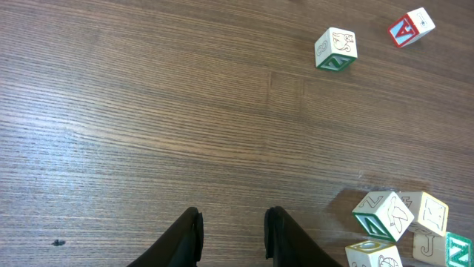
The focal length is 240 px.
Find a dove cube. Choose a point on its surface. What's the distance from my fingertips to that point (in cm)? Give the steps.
Where the fingertips would meet: pixel (235, 219), depth: about 9.5 cm
Dove cube: pixel (384, 216), depth: about 19.9 cm
Forward = object depth - fingertip depth = 19.9 - 9.5 = 10.4 cm
Right of the fingertips: about 12.3 cm
Down from the fingertips: about 3.5 cm
Straight-line distance = sqrt(forward^2 + right^2 + down^2) = sqrt(10.4^2 + 12.3^2 + 3.5^2) = 16.5 cm
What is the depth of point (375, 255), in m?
0.188
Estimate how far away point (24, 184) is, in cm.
17.0
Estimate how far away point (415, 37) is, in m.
0.280
